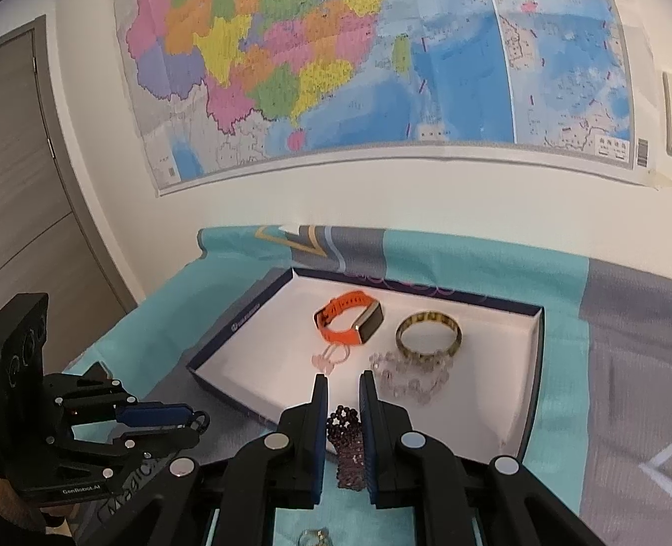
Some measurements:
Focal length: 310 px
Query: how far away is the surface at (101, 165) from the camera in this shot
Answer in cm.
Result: It's about 85.4 centimetres away.
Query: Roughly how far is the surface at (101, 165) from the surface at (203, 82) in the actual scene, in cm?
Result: I'd say 79.5 centimetres.
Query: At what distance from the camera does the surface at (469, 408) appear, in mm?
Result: Close to 200 millimetres.
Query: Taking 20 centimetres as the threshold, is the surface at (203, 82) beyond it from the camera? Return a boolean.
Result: True
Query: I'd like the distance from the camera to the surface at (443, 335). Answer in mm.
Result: Looks like 271 millimetres.
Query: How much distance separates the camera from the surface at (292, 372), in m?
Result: About 0.275 metres.
